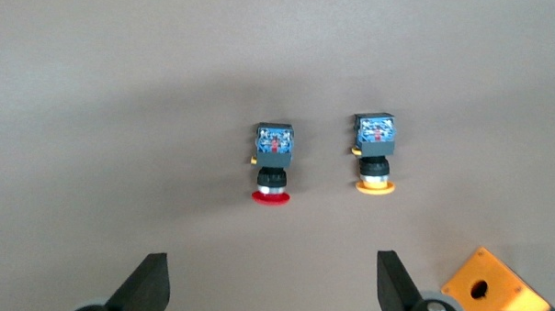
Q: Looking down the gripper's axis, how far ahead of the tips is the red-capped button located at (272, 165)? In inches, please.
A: Around 7.0 in
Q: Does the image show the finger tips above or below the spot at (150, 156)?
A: Below
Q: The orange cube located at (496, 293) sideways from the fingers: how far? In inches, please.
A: 8.3 in to the right
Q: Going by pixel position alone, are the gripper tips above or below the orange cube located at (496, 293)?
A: Above
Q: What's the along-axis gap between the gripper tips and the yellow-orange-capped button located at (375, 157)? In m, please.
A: Around 0.183 m
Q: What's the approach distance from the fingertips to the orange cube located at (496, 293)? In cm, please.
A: Around 16.9 cm
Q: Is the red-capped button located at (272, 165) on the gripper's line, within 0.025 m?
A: Yes
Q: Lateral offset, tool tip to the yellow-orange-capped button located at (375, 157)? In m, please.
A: 0.089 m to the right
